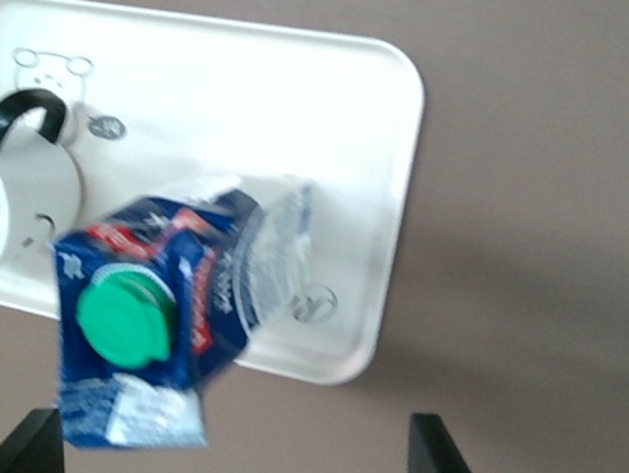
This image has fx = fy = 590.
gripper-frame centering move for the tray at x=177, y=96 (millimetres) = 54 to the left / 110 up
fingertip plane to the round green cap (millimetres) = 30
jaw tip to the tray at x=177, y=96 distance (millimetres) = 265
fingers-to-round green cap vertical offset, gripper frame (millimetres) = 25 up
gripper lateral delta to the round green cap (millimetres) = 39 to the left
